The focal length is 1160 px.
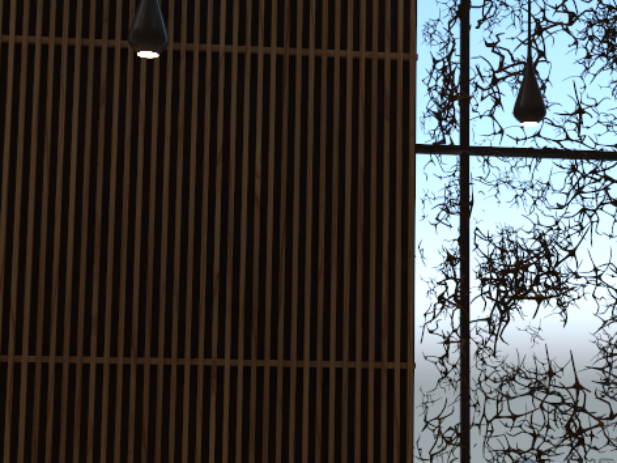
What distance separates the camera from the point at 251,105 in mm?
7173

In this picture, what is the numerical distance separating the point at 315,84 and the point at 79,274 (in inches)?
73.0

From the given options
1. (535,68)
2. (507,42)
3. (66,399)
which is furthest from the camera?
(507,42)

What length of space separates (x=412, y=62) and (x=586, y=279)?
180cm

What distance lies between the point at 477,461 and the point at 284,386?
1426mm

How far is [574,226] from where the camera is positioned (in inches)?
302

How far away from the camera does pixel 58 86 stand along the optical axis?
709 cm

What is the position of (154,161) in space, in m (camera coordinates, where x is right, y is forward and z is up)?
(-0.92, 7.02, 0.42)

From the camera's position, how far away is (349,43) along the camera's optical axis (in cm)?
722

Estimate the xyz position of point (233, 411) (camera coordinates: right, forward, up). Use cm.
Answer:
(-45, 691, -108)

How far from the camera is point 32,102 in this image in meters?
7.06

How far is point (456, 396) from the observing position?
7.45m

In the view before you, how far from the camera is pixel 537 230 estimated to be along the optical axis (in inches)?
286

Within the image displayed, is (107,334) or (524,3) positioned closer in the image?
(107,334)

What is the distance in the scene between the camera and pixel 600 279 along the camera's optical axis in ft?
25.0

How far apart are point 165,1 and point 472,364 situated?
9.86 feet

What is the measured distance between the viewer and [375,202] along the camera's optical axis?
7.10 metres

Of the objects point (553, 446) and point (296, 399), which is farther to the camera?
point (553, 446)

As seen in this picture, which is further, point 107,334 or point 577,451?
point 577,451

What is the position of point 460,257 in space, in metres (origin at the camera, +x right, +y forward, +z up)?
(0.94, 7.15, -0.16)

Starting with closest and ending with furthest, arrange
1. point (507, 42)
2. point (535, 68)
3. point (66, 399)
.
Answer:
point (66, 399)
point (535, 68)
point (507, 42)

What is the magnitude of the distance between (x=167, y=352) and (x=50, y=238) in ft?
3.21

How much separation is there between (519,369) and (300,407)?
1.39 metres
